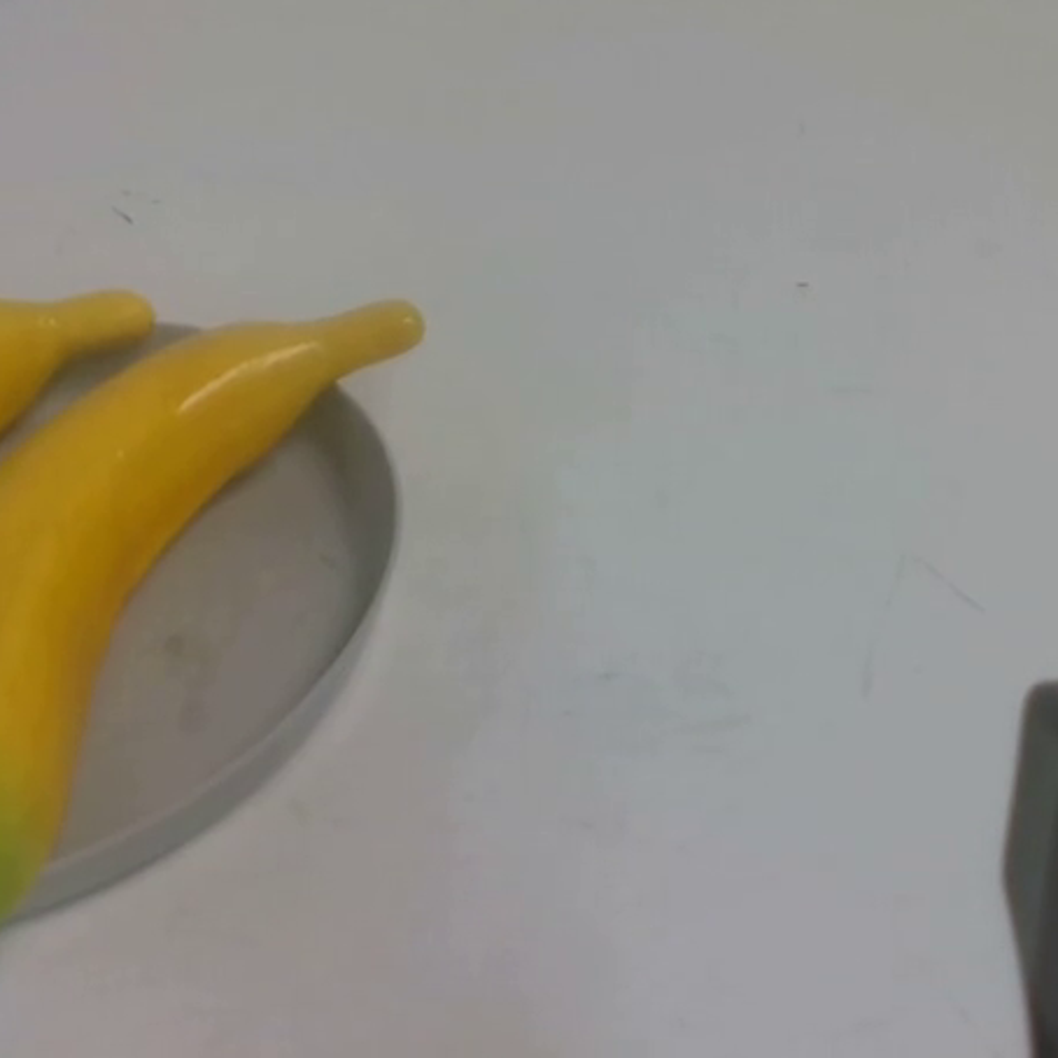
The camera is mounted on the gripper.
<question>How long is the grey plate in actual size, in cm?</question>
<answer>14 centimeters</answer>
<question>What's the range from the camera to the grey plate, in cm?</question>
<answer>33 centimeters</answer>
